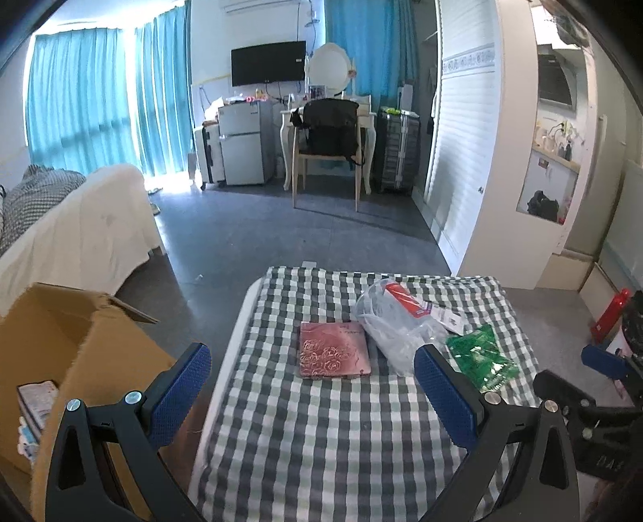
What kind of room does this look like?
A bedroom or studio apartment
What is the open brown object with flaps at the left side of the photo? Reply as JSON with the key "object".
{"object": "cardboard box"}
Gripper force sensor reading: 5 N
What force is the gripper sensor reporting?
5 N
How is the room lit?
Bright daylight comes in through the curtained windows at the back.
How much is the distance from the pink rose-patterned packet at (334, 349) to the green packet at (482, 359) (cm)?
16.9 centimetres.
